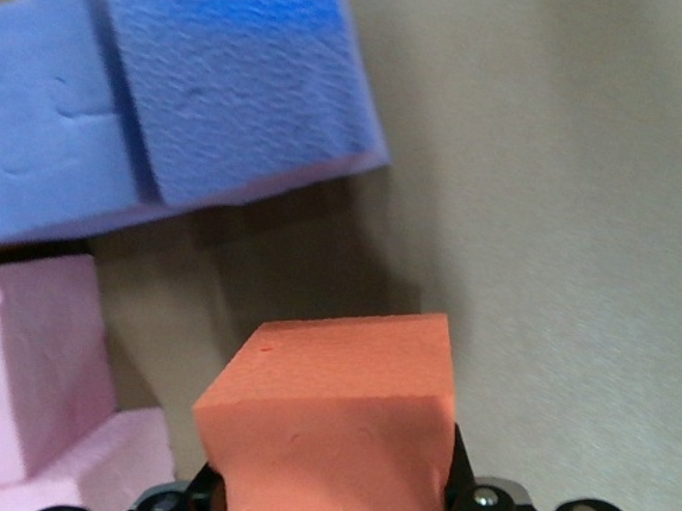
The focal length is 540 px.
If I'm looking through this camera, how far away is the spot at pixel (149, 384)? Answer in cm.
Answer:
21.7 centimeters
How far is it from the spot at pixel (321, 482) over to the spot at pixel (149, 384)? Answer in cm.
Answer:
12.1 centimeters
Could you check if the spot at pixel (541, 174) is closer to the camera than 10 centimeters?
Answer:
no
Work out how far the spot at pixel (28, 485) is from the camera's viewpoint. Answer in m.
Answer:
0.162 meters
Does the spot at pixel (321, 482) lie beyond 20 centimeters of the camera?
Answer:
no
